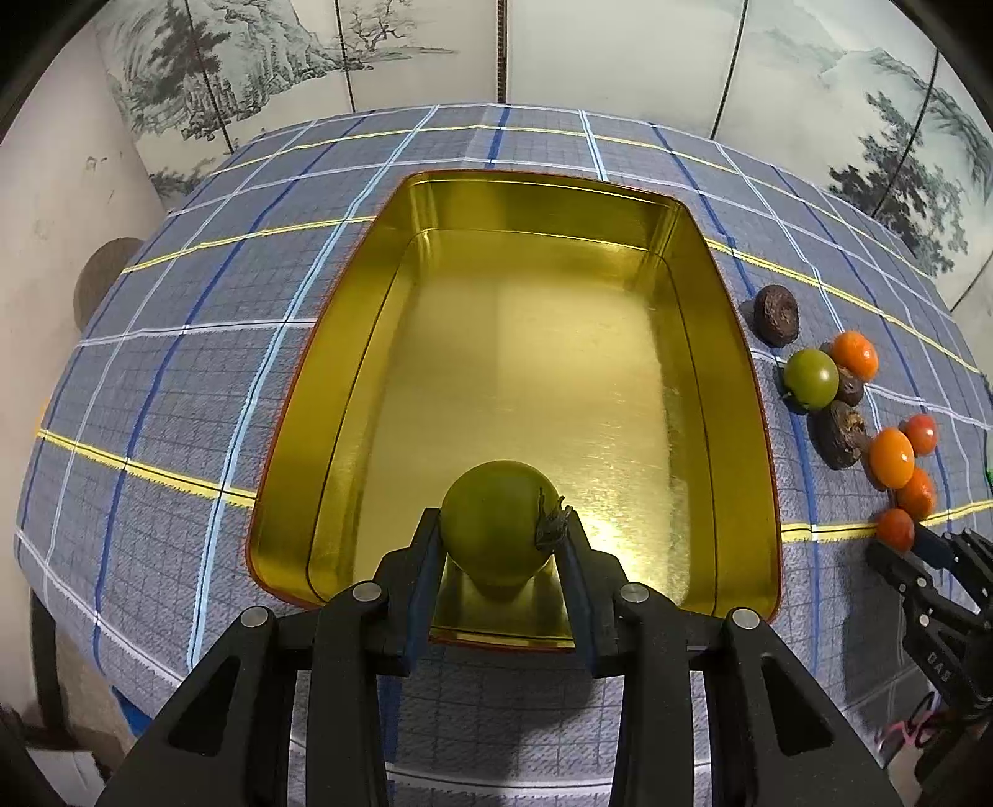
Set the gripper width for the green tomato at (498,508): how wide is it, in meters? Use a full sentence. Width-wise, the green tomato at (498,508) comes in at 0.037 m.
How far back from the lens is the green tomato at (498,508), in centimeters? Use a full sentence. The green tomato at (498,508) has a depth from the camera of 10.4 cm.
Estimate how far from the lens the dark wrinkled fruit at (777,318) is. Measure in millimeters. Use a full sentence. The dark wrinkled fruit at (777,318) appears at a camera distance of 183 mm.
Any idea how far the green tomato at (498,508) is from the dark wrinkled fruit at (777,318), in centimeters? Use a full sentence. Measured in 3D, the distance from the green tomato at (498,508) to the dark wrinkled fruit at (777,318) is 21.0 cm.
